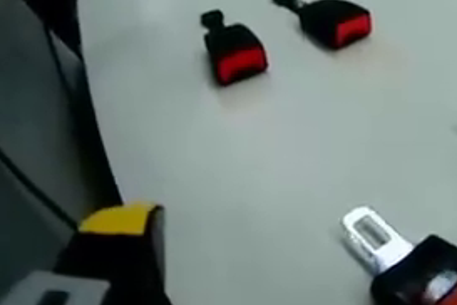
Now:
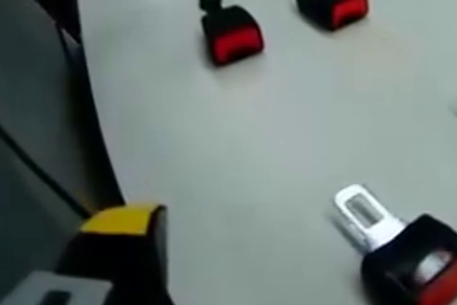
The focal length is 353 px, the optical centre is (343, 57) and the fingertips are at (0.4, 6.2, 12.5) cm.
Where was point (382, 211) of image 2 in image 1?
[390, 233]
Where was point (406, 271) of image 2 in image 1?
[415, 291]
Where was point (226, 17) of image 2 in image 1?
[229, 35]
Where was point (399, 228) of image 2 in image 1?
[407, 249]
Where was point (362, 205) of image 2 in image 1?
[370, 226]
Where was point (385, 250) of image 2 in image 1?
[394, 271]
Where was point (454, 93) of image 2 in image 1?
out of view
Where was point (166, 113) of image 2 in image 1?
[170, 132]
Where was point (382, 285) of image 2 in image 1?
out of view
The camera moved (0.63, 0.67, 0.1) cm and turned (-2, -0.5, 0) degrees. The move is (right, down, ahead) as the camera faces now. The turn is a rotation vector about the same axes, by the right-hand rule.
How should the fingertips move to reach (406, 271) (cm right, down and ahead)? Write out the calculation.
Match in image 1: (415, 291)
Lens distortion: too large to triangulate
Depth ~ 13.9 cm
Right of the camera ~ 2.9 cm
Down from the camera ~ 9.8 cm
Offset = (right, down, depth) - fingertips = (2.9, 9.8, 13.9) - (0.4, 6.2, 12.5) = (2.5, 3.6, 1.4) cm
Is that point where the fingertips would close? no
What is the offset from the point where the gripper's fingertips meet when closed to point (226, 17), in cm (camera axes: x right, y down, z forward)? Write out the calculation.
Match in image 1: (229, 35)
Lens distortion: small
Corrected for the turn = (229, 35) rotated by (2, 0.5, 0) degrees = (232, 23)
Disparity in x = 232 - 226 = 6 px, too small to triangulate
Depth ~ 32.9 cm
Right of the camera ~ -11.3 cm
Down from the camera ~ -3.9 cm
Offset = (right, down, depth) - fingertips = (-11.3, -3.9, 32.9) - (0.4, 6.2, 12.5) = (-11.7, -10.1, 20.4) cm
Is that point where the fingertips would close? no
